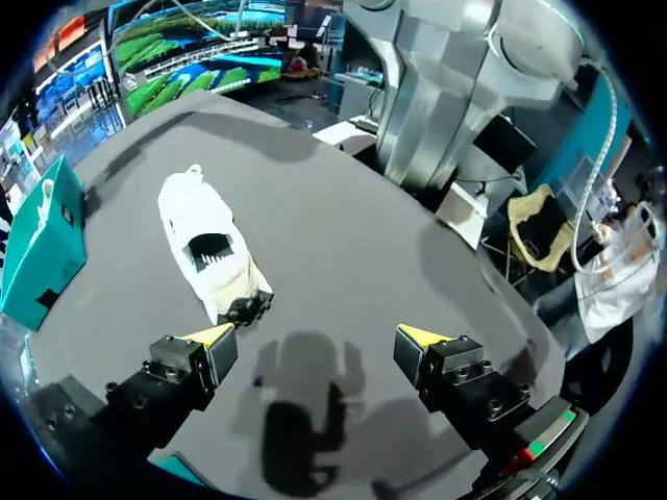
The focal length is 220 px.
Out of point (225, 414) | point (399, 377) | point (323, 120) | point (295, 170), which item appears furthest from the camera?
point (323, 120)

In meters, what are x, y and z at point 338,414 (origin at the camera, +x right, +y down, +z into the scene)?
(0.014, 0.204, 0.218)

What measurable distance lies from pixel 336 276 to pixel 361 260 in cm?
4.8

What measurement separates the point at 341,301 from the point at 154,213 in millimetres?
379

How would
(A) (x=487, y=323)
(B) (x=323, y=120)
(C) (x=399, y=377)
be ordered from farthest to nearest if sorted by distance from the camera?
(B) (x=323, y=120)
(A) (x=487, y=323)
(C) (x=399, y=377)

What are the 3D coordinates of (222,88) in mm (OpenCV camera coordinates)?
(-1188, -1841, 1800)

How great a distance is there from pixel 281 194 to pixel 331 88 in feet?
8.063

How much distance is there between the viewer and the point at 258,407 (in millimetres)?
208

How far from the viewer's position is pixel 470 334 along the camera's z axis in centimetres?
29.1

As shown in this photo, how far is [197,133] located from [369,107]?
2.945 feet

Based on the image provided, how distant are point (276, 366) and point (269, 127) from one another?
540 millimetres

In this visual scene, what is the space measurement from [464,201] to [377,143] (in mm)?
454

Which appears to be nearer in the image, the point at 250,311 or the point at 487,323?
the point at 250,311

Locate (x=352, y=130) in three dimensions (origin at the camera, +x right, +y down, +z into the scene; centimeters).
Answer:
(12.5, -57.3, 95.1)

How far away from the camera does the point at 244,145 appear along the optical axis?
45.1 centimetres

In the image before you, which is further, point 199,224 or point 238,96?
point 238,96

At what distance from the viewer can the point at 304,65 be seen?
2.679 m

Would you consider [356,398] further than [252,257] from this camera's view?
No

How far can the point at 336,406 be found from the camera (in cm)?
22.3

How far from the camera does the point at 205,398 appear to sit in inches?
2.50

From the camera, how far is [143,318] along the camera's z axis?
0.231 meters

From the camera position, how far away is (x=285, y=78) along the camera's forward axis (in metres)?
2.779

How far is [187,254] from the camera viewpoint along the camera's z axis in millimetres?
224
